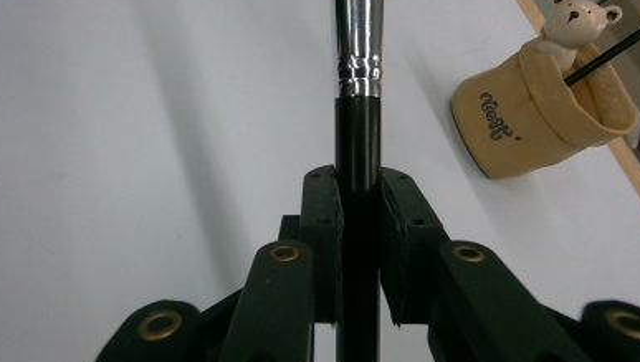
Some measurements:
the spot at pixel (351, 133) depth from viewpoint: 3.1 in
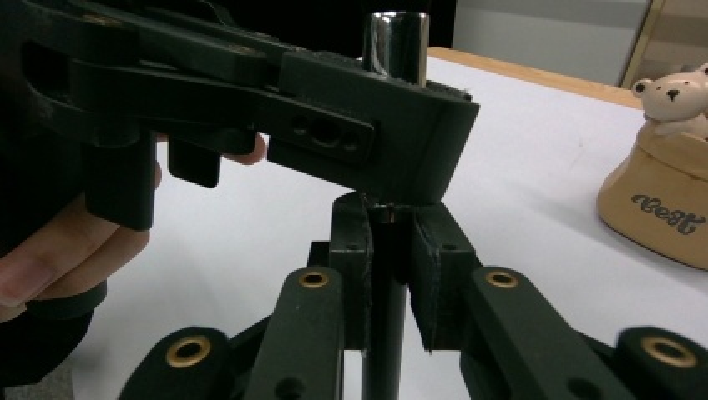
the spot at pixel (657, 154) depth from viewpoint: 7.9 in
